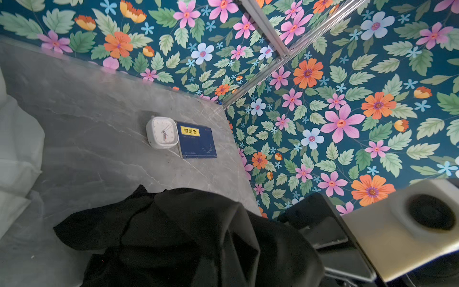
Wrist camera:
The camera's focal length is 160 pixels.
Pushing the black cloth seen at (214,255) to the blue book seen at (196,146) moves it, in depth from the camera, farther
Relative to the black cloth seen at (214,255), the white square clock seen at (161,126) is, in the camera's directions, 18.6 centimetres left, 10.2 centimetres up and 44.1 centimetres forward.
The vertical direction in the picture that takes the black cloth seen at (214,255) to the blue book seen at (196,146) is up.
